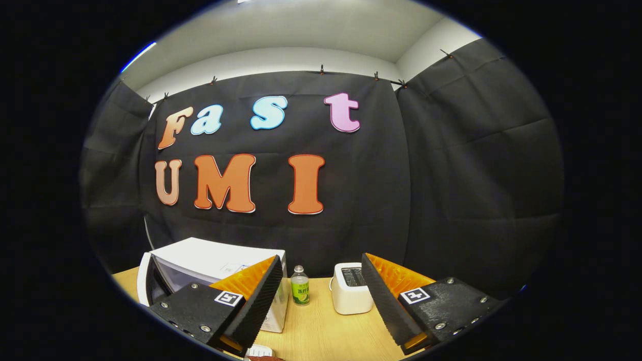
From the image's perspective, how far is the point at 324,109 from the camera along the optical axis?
0.77m

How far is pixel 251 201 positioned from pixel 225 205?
0.14m

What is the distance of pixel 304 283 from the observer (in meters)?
0.42

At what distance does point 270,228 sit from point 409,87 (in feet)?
4.11

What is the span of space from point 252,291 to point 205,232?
79.6 centimetres

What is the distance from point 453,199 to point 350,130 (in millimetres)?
613

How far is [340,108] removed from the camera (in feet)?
2.57

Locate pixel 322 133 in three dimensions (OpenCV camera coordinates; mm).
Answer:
(8, -253, 754)

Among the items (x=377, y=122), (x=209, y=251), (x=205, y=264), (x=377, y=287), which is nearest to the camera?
(x=377, y=287)

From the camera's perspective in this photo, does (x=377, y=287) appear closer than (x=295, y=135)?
Yes

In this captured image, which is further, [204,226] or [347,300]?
[204,226]

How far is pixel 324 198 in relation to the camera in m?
0.71

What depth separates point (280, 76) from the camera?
2.566 ft

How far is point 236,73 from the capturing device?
0.91 m

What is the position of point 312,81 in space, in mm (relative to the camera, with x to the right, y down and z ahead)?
(-49, -663, 798)

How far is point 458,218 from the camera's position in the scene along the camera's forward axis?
486 millimetres

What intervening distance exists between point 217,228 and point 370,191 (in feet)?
2.50

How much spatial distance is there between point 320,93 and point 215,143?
0.63 m

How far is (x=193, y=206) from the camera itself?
64.2cm

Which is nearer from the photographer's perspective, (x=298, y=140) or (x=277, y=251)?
(x=277, y=251)

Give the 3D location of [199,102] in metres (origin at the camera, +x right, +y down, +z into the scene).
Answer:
(-0.754, -0.563, 0.697)

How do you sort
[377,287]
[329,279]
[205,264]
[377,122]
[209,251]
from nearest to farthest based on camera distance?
[377,287]
[205,264]
[209,251]
[329,279]
[377,122]

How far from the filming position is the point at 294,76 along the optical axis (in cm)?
79.2
